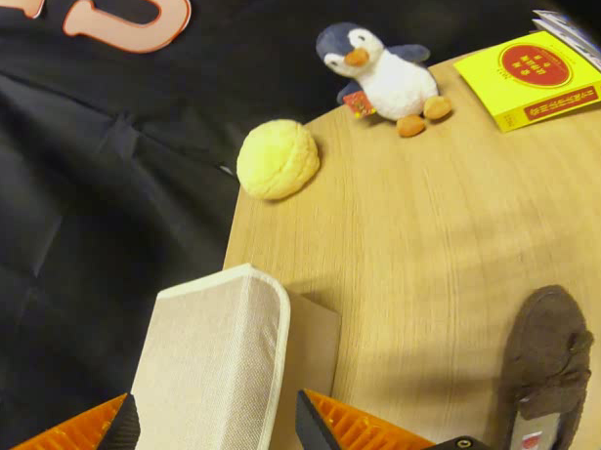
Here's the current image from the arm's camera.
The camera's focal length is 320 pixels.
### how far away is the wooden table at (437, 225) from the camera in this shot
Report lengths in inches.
Maybe 16.0 inches.

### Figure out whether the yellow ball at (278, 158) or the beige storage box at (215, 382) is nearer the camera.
The beige storage box is closer to the camera.

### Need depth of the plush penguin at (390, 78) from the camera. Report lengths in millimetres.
Somewhere near 454 millimetres.

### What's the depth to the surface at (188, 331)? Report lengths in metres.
Around 0.334 metres.

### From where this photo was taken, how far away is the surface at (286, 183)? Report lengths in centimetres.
The depth is 59.9 centimetres.

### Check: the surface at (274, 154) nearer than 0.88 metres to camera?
Yes

